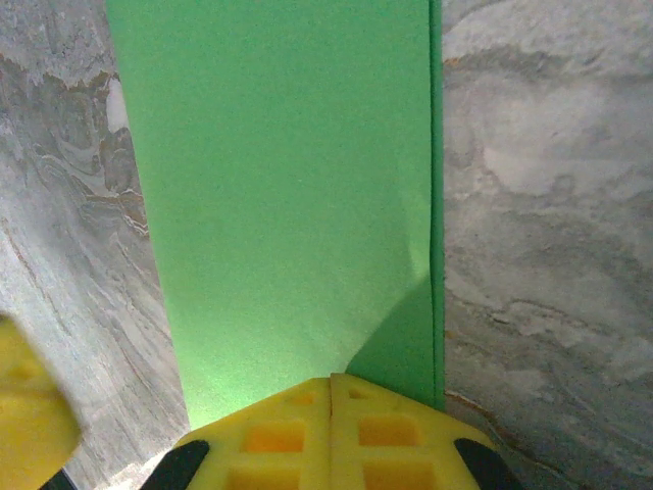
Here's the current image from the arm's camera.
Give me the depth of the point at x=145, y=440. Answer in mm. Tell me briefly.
About 192mm from the camera.
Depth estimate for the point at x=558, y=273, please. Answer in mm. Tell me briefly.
Approximately 58mm.
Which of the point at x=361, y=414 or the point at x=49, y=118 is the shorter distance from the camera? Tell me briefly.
It looks like the point at x=361, y=414 is nearer.
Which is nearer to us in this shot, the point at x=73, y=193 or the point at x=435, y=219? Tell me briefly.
The point at x=435, y=219.
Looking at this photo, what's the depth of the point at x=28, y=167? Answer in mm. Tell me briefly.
213mm.
